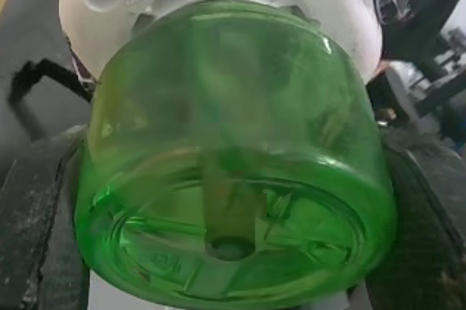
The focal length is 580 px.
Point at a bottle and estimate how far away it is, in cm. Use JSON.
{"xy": [232, 164], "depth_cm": 6.7}
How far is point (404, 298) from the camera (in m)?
0.073
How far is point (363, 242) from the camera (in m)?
0.075
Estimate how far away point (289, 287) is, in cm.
8.3
